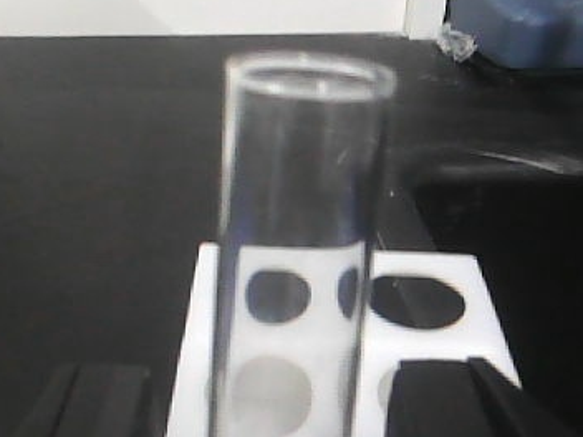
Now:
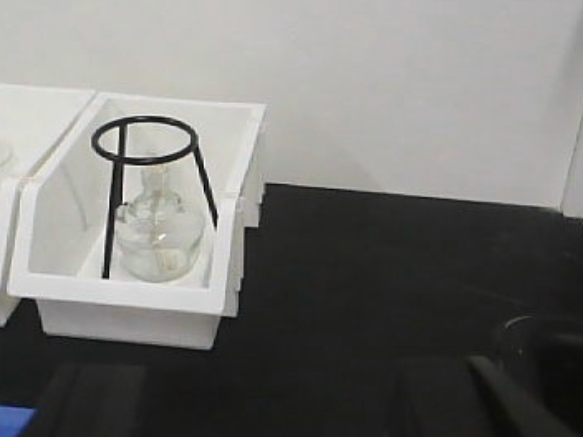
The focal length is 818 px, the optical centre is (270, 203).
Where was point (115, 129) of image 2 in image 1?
out of view
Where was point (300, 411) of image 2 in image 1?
[54, 329]
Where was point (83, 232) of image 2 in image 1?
out of view
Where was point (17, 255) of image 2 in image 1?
out of view
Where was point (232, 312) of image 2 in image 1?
out of view
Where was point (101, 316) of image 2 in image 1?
out of view
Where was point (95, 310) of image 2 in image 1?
out of view
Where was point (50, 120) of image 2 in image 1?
out of view
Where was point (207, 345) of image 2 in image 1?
out of view
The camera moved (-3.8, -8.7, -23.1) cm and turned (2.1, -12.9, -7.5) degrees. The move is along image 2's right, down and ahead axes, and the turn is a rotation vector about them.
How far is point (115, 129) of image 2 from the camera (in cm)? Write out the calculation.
Same point in image 1: out of view, so can't triangulate
Depth by eye ≈ 65.3 cm
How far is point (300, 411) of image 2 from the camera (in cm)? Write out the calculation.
Same point in image 1: (54, 329)
Lens distortion: small
Corrected for the turn = (54, 329) rotated by (-2.1, 12.9, 7.5) degrees = (226, 338)
Parallax in x = 226 - 300 = -74 px
Pixels from centre = 226 - 270 = -44 px
Depth = (focal length · move right - pixels from centre · move ahead) / parallax = (818 · (-3.8) - (-44) · (-23.1)) / (-74) = (-3108.4 - 1016.4) / (-74) = -4124.8 / (-74) = 55.7 cm
